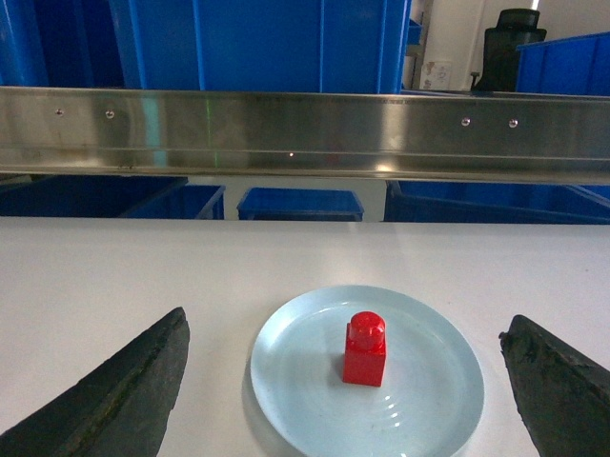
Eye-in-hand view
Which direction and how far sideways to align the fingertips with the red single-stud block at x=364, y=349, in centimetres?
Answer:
Right 3.0 centimetres.
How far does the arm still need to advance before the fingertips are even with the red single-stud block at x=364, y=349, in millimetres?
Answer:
Roughly 132 millimetres.
